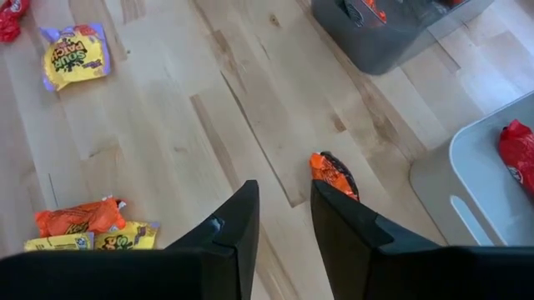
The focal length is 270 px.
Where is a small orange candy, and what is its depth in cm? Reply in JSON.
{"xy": [334, 173], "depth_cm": 25.2}
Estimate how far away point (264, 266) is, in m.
0.248
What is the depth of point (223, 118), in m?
0.287
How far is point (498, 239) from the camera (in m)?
0.174
